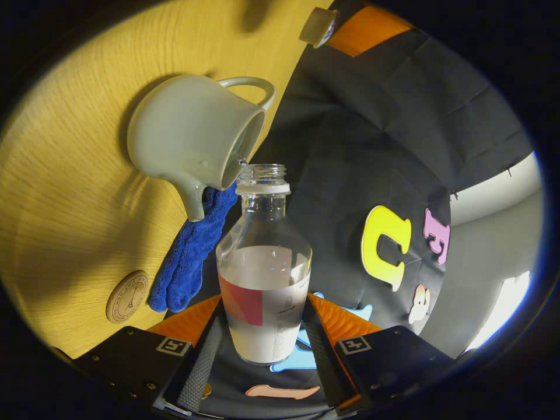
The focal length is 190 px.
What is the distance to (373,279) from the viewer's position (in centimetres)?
57.2

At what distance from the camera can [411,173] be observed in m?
0.66

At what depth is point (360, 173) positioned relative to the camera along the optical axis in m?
0.61

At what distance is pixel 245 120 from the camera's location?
0.07 metres

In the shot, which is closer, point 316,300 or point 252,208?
point 252,208

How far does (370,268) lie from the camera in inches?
22.40

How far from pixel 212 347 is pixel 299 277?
72 mm

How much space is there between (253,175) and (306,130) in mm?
566

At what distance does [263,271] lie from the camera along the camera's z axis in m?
0.09

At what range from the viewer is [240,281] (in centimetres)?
9.1

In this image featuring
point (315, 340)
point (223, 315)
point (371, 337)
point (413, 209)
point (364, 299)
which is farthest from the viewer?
point (413, 209)

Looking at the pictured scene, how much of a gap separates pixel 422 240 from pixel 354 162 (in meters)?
0.54

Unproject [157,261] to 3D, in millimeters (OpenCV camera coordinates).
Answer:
(-141, 67, 175)

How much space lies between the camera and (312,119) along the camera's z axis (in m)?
0.56

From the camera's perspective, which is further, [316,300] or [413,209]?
[413,209]

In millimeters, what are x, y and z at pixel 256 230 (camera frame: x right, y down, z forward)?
(-12, 12, 97)

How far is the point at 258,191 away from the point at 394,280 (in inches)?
30.33

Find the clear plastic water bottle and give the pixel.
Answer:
(265, 274)
